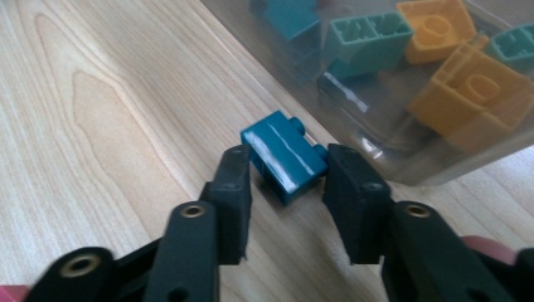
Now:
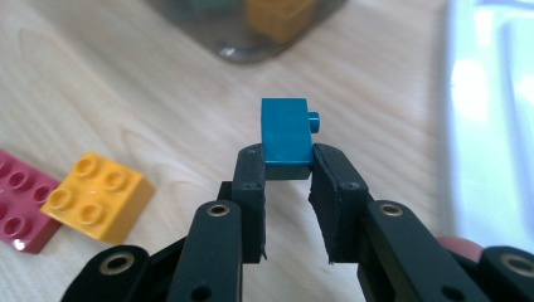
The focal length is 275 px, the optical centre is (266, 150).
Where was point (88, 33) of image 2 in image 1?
[164, 86]
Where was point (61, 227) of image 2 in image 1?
out of view
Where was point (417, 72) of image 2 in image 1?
out of view
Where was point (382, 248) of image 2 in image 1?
on the gripper
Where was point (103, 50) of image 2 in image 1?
[184, 119]
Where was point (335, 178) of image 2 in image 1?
on the gripper
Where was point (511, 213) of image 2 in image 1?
out of view
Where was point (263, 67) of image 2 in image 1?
[430, 186]
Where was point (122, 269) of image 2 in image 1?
on the gripper
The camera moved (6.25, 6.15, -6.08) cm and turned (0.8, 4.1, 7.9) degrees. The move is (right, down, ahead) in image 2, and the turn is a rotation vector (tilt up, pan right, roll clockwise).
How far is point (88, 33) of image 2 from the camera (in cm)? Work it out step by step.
Same point in image 1: (164, 86)
Lens distortion: small
Without the rotation = (164, 86) rotated by (-0.8, -4.1, -7.9) degrees = (133, 105)
Shift in y = 105 - 33 = 72 px
Pixels from centre = 105 - 150 = -45 px
Depth = (focal length * move down - pixels from centre * move ahead) / shift = (275 * 6.15 - (-45) * (-6.08)) / 72 = (1691.25 - 273.6) / 72 = 1417.65 / 72 = 19.7 cm
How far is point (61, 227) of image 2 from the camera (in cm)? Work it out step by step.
Same point in image 1: out of view, so can't triangulate
Depth by eye ≈ 13.1 cm
